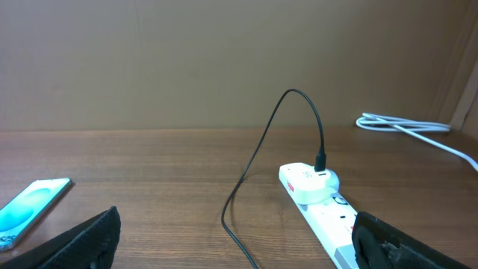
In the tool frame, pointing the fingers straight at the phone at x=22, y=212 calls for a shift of 31.9cm left and 18.4cm down.
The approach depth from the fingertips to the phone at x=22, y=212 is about 20.2cm.
